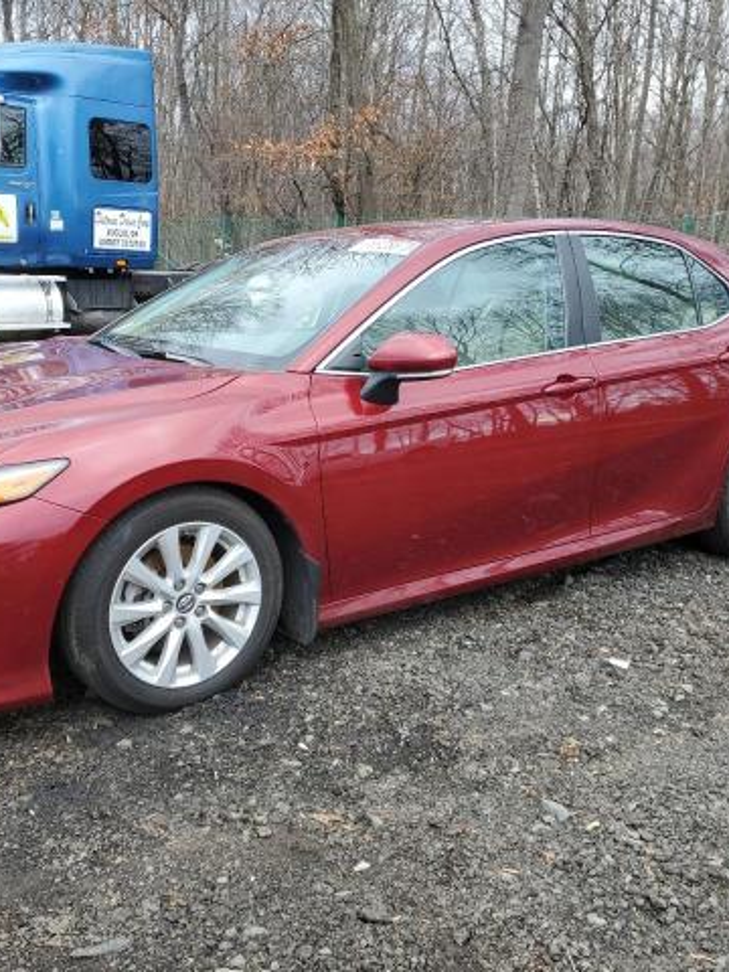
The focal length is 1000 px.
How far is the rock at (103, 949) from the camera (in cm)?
214.1
